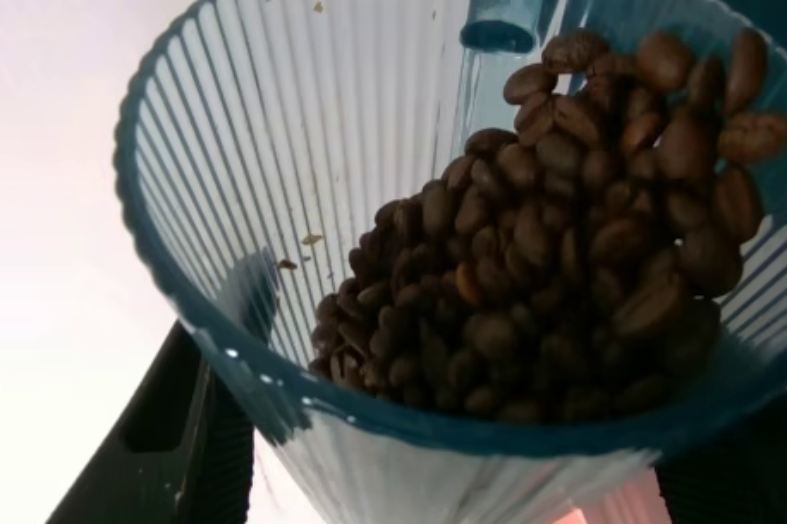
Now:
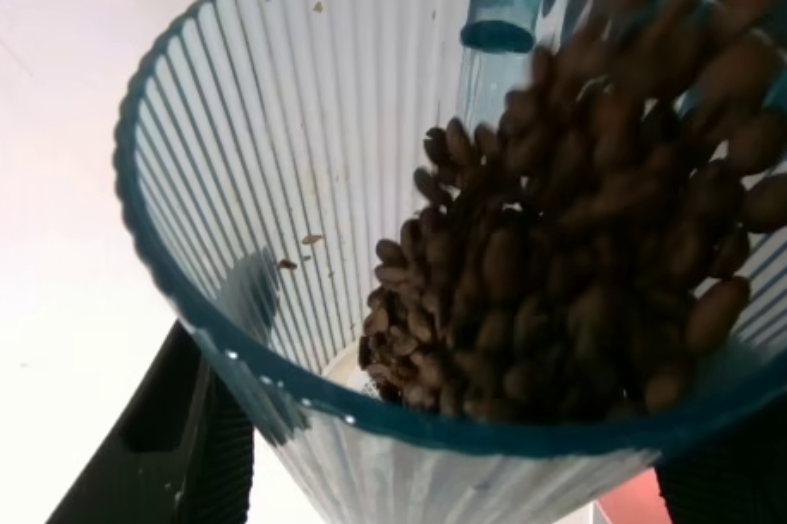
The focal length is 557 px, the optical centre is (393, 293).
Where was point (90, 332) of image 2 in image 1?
out of view
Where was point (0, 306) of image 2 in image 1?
out of view
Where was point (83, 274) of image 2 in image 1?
out of view
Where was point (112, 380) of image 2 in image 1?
[10, 370]
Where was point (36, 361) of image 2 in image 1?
out of view
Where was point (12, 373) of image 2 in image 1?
out of view
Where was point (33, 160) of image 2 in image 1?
out of view
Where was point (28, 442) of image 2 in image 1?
out of view
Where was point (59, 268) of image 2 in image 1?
out of view
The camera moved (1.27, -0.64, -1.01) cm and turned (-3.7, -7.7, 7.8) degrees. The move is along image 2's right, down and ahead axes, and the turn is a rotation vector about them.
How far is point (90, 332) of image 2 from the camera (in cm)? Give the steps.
Same point in image 1: out of view, so can't triangulate
Estimated depth ≈ 35.5 cm
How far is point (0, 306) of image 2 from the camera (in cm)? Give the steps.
Same point in image 1: out of view, so can't triangulate
Estimated depth ≈ 33.4 cm
